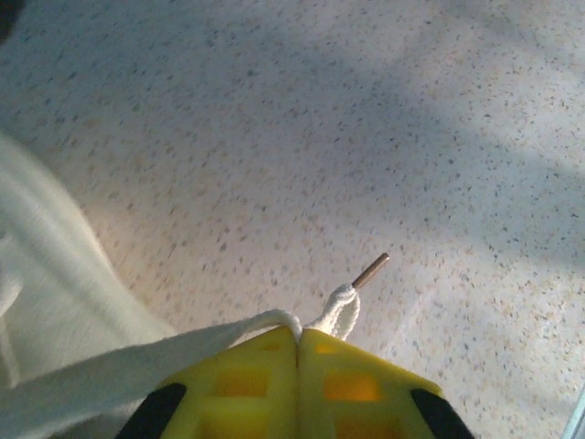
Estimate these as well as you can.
Measured from the camera, the spot at (52, 411) is 113 mm away.
The spot at (311, 293) and the spot at (487, 172) are 151 mm apart.
The depth of the spot at (432, 47) is 258 mm.
